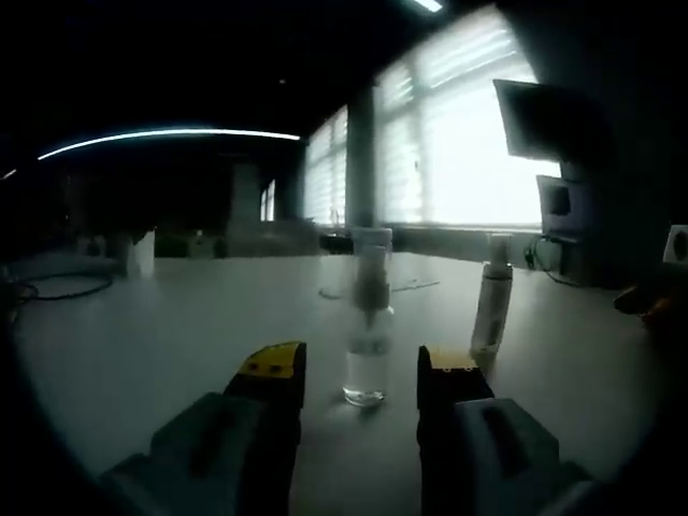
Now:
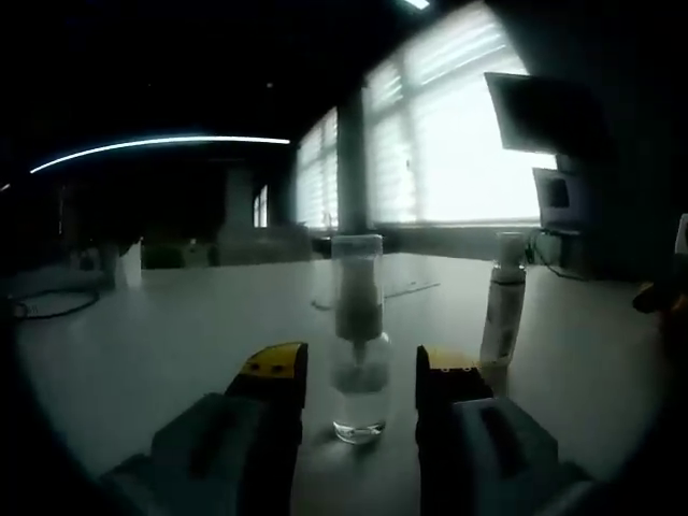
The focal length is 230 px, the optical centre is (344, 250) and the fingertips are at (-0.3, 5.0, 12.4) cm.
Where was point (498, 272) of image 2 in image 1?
[489, 268]
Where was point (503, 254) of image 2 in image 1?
[494, 251]
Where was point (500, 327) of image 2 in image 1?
[489, 317]
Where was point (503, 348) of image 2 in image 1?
[492, 337]
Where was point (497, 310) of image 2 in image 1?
[487, 302]
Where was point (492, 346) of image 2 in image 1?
[482, 335]
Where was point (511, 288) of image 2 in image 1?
[500, 283]
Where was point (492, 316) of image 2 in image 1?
[483, 308]
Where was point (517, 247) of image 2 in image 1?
[506, 248]
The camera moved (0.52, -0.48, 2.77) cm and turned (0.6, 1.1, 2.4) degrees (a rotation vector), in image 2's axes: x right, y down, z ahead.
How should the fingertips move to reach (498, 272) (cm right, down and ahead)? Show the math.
Same point in image 1: (489, 268)
Lens distortion: too large to triangulate
Depth: about 15.3 cm
Right of the camera: about 12.3 cm
Down from the camera: about 1.8 cm
From the fingertips = (right, down, depth) - fingertips = (12.3, 1.8, 15.3) - (-0.3, 5.0, 12.4) = (12.6, -3.2, 2.9) cm
Would closing now pinch that exact spot? no
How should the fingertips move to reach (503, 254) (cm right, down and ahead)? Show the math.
Same point in image 1: (494, 251)
Lens distortion: too large to triangulate
Depth: about 15.1 cm
Right of the camera: about 12.7 cm
Down from the camera: about 0.3 cm
From the fingertips = (right, down, depth) - fingertips = (12.7, 0.3, 15.1) - (-0.3, 5.0, 12.4) = (13.0, -4.7, 2.7) cm
Would closing now pinch that exact spot? no
